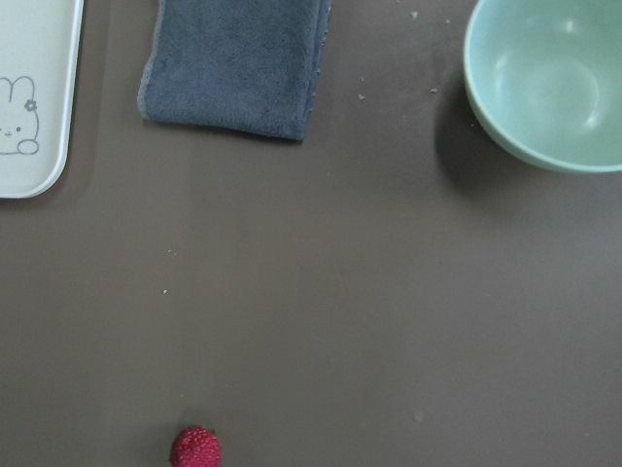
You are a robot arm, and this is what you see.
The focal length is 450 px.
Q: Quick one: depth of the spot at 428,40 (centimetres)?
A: I'd estimate 32.7 cm.
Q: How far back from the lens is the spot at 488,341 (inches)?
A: I'd estimate 11.9 in.
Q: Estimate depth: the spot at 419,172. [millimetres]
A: About 318 mm.
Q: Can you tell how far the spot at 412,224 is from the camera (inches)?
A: The spot at 412,224 sits about 12.4 in away.
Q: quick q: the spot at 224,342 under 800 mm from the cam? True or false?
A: True.
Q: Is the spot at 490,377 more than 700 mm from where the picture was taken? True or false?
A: False.
